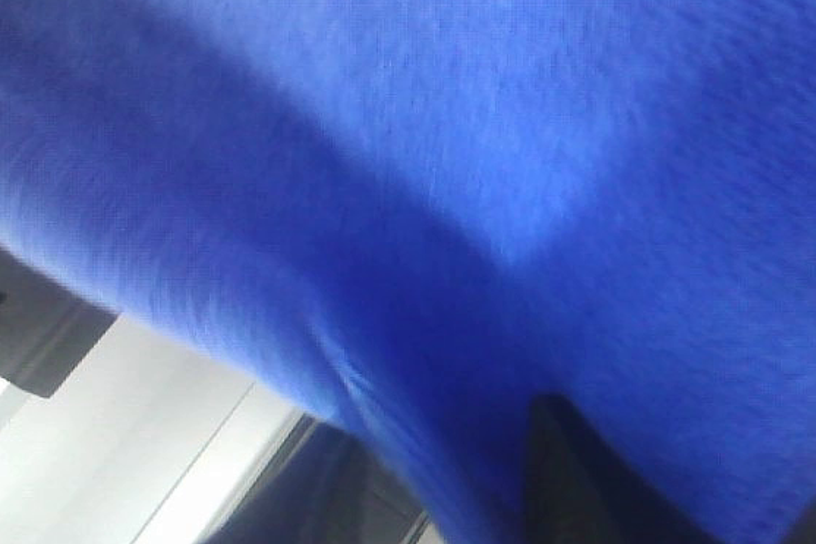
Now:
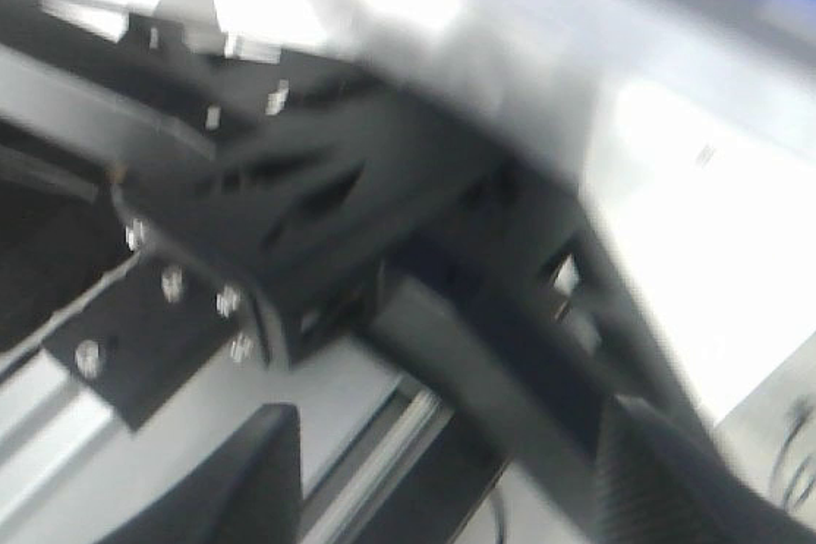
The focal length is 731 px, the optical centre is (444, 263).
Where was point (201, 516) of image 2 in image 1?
on the gripper
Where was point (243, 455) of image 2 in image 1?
on the gripper
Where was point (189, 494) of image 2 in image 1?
on the gripper
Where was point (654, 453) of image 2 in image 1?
on the gripper
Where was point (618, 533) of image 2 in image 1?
on the gripper
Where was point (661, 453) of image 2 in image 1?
on the gripper
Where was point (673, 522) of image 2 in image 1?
on the gripper
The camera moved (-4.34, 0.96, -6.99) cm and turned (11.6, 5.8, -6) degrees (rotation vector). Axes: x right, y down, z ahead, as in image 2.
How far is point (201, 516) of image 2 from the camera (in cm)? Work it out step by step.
Match in image 1: it moves with the camera, so can't triangulate
Depth by eye: about 8.2 cm
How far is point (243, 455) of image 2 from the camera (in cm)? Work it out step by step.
Match in image 1: it moves with the camera, so can't triangulate
Depth by eye: about 9.6 cm
